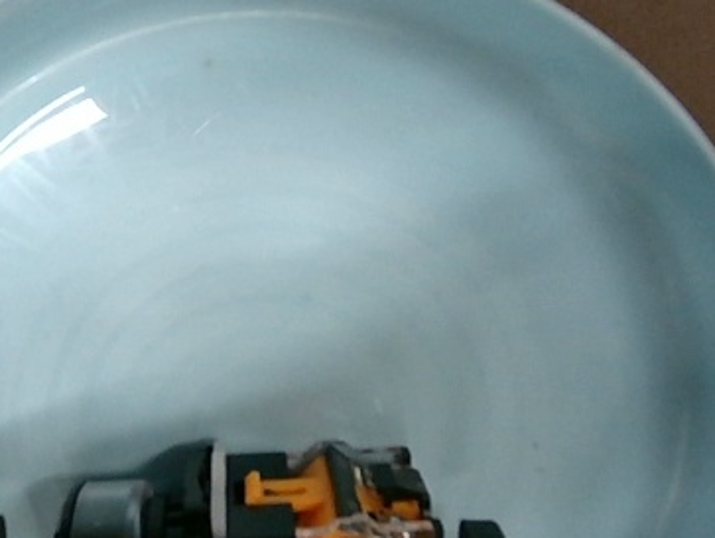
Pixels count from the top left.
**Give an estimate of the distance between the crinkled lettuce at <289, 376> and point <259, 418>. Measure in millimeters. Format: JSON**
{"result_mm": null}

**How far does the camera sit from the pale blue plate at <237, 166> in millimeters? Format: JSON**
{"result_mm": 136}

**More than 58 millimetres between the camera and point <259, 302>? Format: JSON**
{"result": true}

